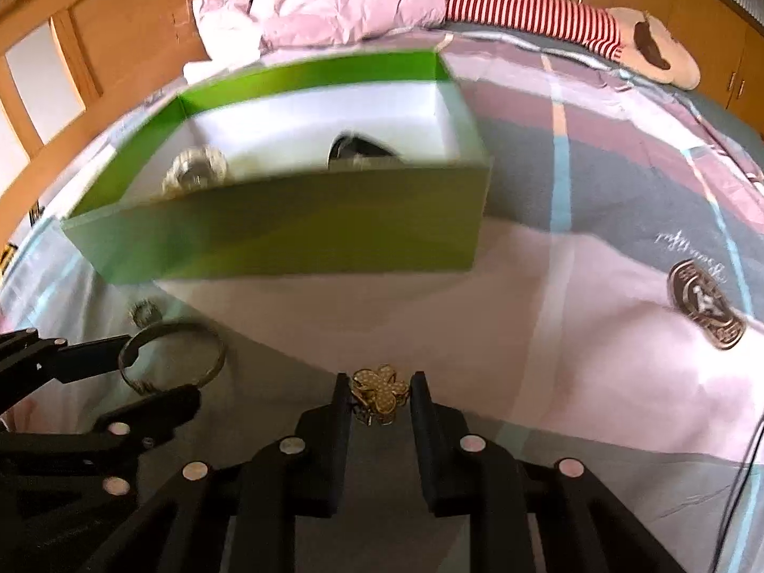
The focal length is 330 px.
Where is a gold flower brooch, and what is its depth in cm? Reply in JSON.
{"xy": [380, 391], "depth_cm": 12.1}
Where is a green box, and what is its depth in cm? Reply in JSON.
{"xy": [293, 241], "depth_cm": 16.1}
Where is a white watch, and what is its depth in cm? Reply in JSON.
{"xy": [197, 167], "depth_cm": 22.1}
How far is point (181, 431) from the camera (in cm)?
13.8
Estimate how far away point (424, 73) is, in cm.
24.6
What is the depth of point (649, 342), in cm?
14.1
